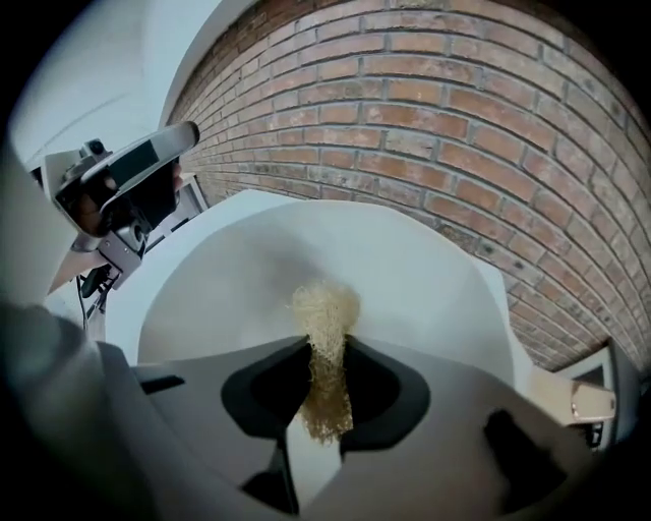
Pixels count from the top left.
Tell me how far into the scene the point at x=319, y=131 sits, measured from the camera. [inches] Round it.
14 inches

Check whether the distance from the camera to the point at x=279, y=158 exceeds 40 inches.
no

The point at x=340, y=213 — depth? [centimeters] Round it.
20 centimeters

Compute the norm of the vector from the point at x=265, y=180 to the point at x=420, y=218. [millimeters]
657 millimeters

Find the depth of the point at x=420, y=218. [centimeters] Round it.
37 centimeters

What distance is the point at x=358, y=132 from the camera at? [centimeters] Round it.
32 centimeters

